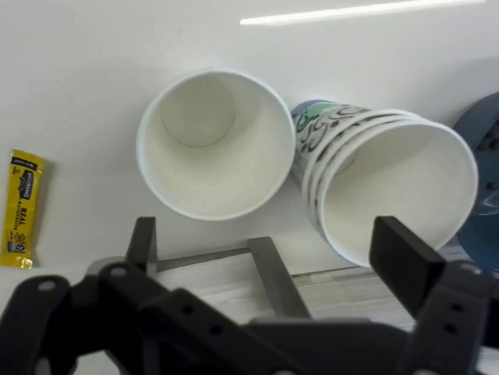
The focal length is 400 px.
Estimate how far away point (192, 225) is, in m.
0.365
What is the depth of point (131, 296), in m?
0.103
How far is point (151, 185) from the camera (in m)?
0.224
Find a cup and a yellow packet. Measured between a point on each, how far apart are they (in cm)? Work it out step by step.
Cup: pixel (216, 134), depth ≈ 32.6 cm
Yellow packet: pixel (26, 162), depth ≈ 32.5 cm
Difference across the image ≈ 15.6 cm
Depth difference = 32.6 - 32.5 = 0.1 cm
Straight-line distance = √(difference across the image² + depth difference²) = √(15.6² + 0.1²) = 15.6 cm
